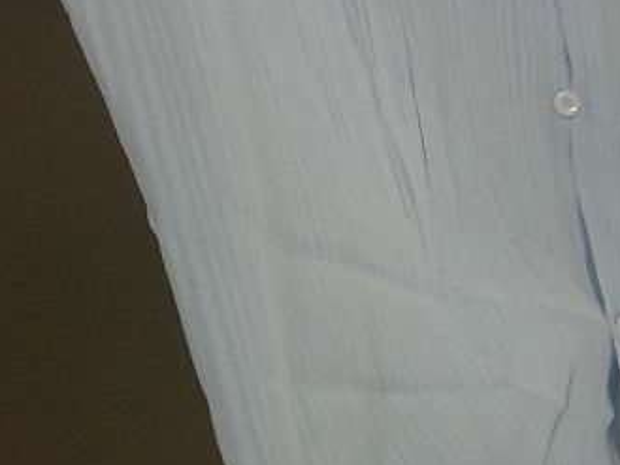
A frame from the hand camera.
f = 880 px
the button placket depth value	36.6cm
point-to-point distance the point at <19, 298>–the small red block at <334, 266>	Not in this picture
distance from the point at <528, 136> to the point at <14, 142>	21.0cm
